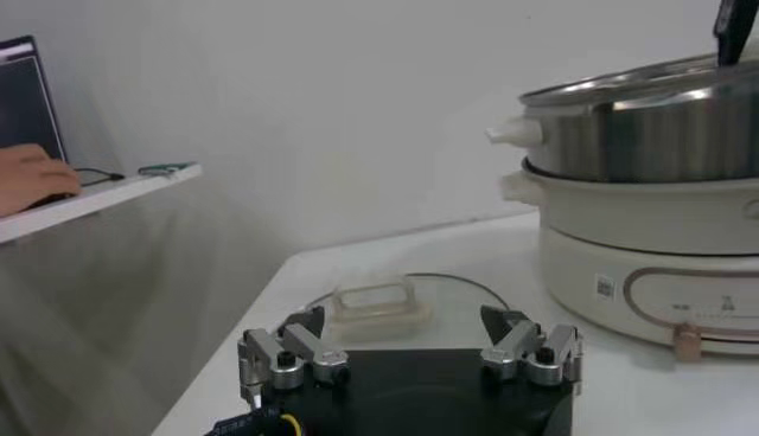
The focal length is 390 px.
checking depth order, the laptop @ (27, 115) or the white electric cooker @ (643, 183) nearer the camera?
The white electric cooker.

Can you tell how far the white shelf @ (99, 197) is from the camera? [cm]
43.9 cm.

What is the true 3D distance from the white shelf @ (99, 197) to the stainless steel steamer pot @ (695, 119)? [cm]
56.1 cm.

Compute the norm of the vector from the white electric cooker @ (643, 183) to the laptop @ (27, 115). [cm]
86.9 cm.

